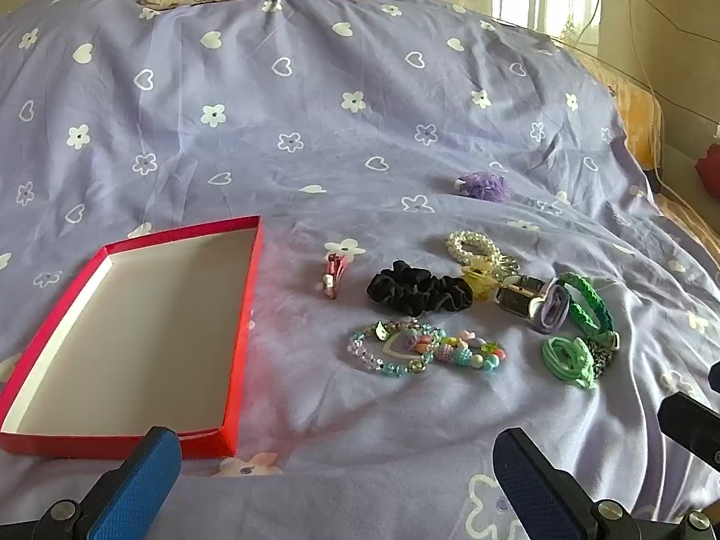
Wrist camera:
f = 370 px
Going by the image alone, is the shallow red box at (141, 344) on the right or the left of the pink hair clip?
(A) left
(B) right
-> A
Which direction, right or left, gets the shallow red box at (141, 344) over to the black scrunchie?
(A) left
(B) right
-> B
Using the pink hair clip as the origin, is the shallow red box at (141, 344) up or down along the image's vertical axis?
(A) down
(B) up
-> A
